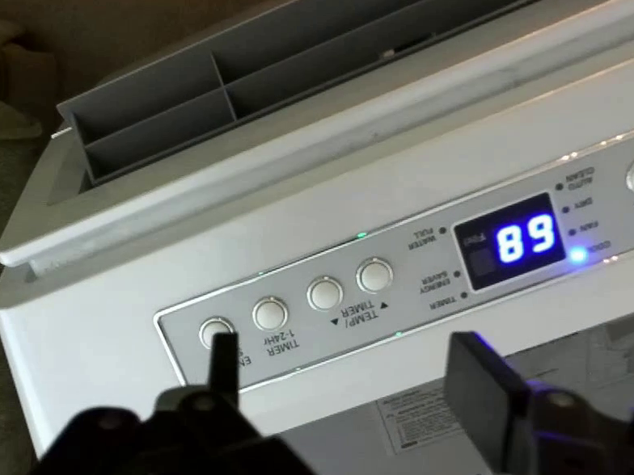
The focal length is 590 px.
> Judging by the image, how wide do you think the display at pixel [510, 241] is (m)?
0.040 m
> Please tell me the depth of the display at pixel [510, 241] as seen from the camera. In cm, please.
25.2 cm
